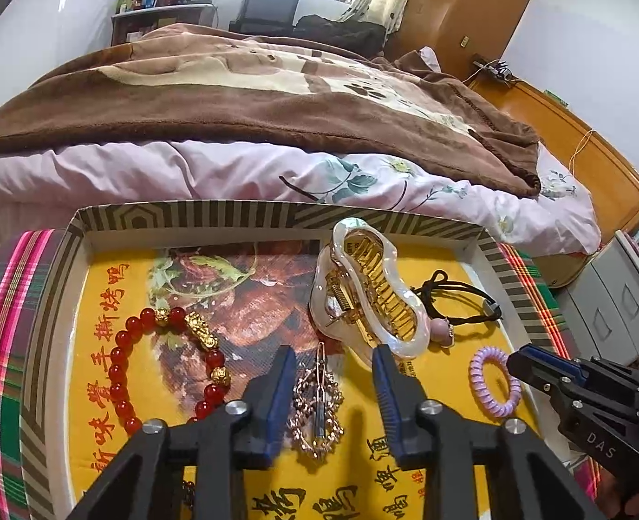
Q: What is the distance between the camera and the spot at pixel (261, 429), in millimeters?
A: 71 millimeters.
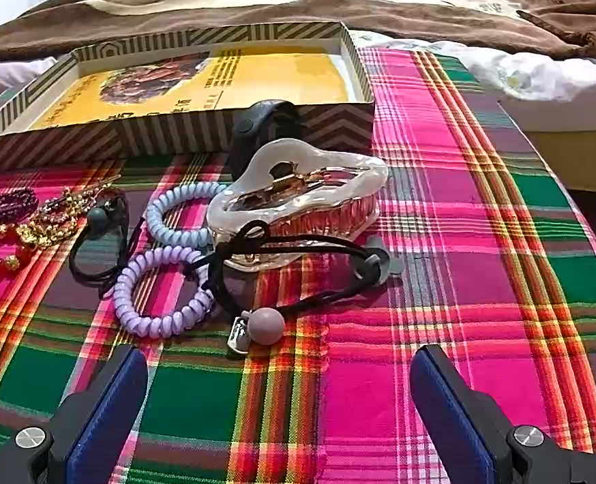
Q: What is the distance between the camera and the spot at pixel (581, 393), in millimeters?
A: 145 millimeters.
